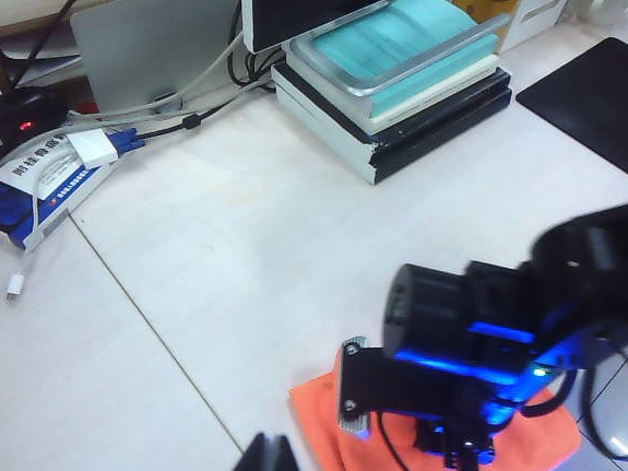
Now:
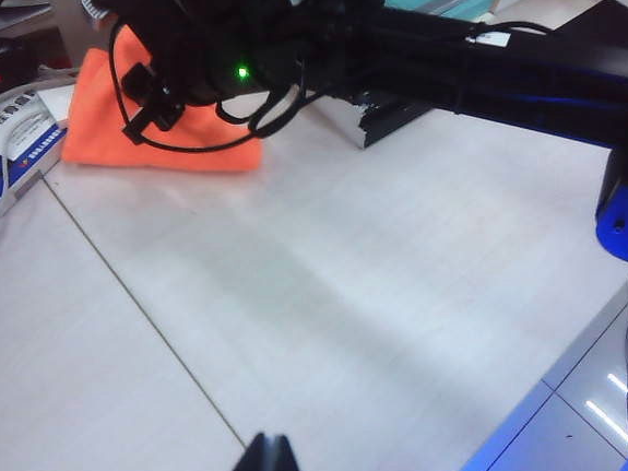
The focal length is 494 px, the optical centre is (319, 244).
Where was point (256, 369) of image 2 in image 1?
[270, 399]
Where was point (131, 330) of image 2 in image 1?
[150, 360]
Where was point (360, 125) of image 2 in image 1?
[370, 162]
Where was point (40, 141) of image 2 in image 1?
[69, 181]
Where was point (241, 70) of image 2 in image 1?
moved
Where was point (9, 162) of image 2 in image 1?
[39, 201]
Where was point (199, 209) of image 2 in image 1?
[216, 243]
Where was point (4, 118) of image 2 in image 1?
[35, 160]
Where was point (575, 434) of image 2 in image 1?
[596, 470]
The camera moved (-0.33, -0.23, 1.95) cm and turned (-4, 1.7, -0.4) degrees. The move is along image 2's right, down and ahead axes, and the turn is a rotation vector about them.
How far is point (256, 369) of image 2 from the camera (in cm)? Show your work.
Same point in image 1: (270, 399)
Lens distortion: small
Without the rotation = (270, 399) rotated by (4, -1.7, 0.4) degrees = (255, 362)
Parallax in y = 362 − 369 = -7 px, too small to triangulate
Depth ≈ 46.0 cm
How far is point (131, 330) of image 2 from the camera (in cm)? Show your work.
Same point in image 1: (150, 360)
Lens distortion: small
Without the rotation = (150, 360) rotated by (4, -1.7, 0.4) degrees = (135, 324)
Parallax in y = 324 − 330 = -6 px, too small to triangulate
Depth ≈ 46.7 cm
